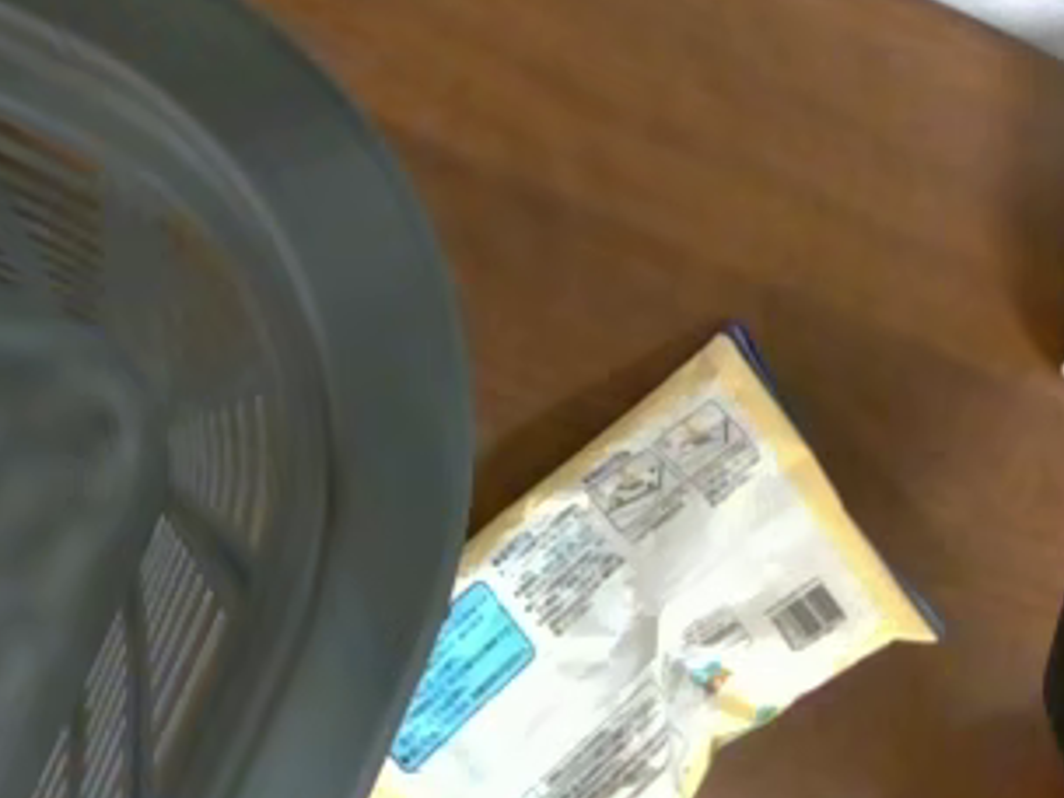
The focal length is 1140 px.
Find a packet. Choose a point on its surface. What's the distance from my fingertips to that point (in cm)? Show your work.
Where the fingertips would meet: at (490, 645), depth: about 9.5 cm
Packet: at (680, 589), depth: about 40.0 cm
Ahead = object depth - fingertip depth = 40.0 - 9.5 = 30.5 cm
Right of the fingertips: about 6.4 cm
Down from the fingertips: about 8.8 cm
Straight-line distance = sqrt(ahead^2 + right^2 + down^2) = sqrt(30.5^2 + 6.4^2 + 8.8^2) = 32.4 cm
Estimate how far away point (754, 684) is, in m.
0.41
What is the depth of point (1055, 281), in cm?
50.3
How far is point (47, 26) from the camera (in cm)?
14.7
